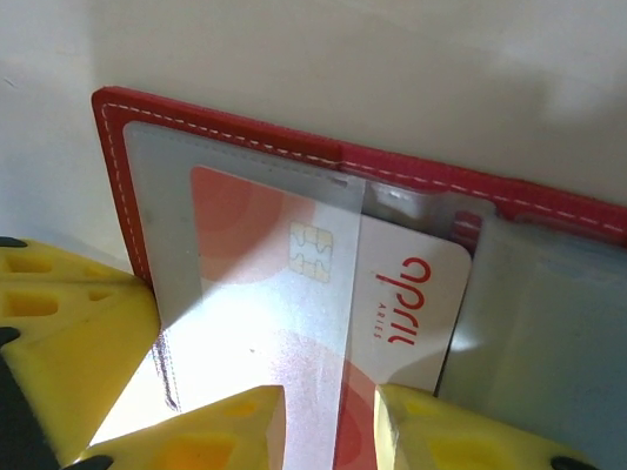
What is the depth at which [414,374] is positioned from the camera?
85 millimetres

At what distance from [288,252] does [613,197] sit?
0.053 m

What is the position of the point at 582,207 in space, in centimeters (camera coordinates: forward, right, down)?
(6.0, 3.6, -0.4)

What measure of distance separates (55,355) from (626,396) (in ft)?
0.330

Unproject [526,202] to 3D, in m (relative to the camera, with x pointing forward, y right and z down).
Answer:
(0.064, 0.030, -0.005)

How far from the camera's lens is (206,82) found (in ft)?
0.282

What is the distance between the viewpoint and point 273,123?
8.2cm

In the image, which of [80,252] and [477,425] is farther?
[80,252]

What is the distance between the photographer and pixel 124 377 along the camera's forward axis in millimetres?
112

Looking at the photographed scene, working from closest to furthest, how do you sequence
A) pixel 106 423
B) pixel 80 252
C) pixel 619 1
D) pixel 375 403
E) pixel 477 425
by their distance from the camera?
pixel 619 1, pixel 477 425, pixel 375 403, pixel 80 252, pixel 106 423

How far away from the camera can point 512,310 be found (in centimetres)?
6.8

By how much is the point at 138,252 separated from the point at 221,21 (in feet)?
0.201

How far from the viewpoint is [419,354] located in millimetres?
82

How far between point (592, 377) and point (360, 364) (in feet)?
0.133

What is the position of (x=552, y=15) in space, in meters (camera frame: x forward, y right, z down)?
(0.054, 0.028, -0.026)

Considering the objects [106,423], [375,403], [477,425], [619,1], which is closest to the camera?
[619,1]

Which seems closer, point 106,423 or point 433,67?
point 433,67

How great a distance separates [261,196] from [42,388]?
58 mm

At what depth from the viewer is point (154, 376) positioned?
5.91 inches

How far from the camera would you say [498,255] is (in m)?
0.066

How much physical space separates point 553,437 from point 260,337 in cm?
6.1

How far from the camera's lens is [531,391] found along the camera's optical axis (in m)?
0.072

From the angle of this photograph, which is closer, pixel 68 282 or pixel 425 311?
pixel 425 311
